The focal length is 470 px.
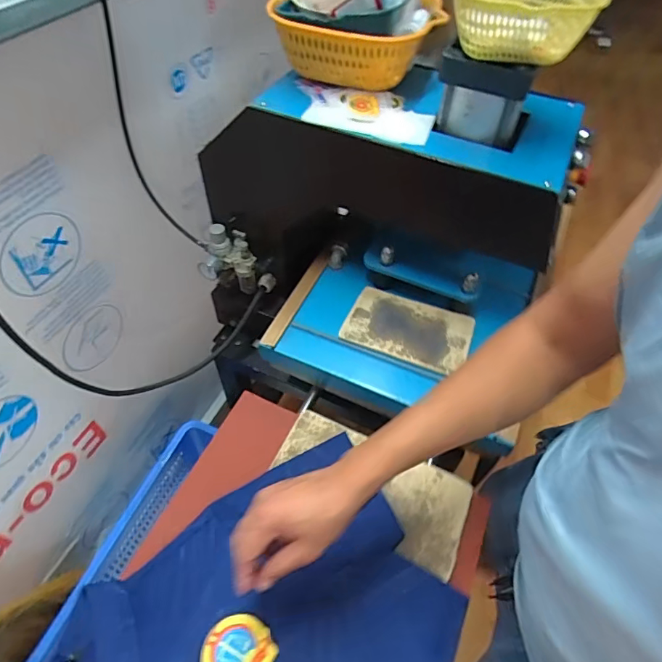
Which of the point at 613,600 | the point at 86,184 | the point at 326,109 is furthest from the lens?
the point at 86,184

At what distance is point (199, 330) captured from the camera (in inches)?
41.28

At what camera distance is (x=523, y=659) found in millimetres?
503

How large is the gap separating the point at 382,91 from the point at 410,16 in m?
0.104

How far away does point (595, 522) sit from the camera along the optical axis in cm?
33.1

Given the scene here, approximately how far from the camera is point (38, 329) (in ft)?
2.471

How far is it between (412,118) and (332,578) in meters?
0.608

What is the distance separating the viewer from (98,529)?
43.65 inches

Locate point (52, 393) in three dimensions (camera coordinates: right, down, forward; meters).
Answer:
(-0.478, 0.107, 0.831)

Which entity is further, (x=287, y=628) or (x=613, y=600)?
(x=287, y=628)

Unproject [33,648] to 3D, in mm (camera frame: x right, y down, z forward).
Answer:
(-545, 581, 908)

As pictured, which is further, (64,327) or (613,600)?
(64,327)

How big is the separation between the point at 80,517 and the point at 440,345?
87.0cm

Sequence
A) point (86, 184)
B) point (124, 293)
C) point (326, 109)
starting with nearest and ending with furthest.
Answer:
point (326, 109), point (86, 184), point (124, 293)

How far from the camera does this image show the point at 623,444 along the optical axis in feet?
1.049

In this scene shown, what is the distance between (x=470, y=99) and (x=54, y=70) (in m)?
0.518

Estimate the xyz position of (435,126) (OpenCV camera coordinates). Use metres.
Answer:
(0.142, -0.277, 0.627)

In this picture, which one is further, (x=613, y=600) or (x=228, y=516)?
(x=228, y=516)

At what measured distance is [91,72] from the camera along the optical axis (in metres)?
0.638

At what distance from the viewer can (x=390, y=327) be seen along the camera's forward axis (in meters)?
0.762

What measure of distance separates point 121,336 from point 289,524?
61.3 centimetres

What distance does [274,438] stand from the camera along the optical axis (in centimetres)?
73.8

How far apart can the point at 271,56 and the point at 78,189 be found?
1.754 ft
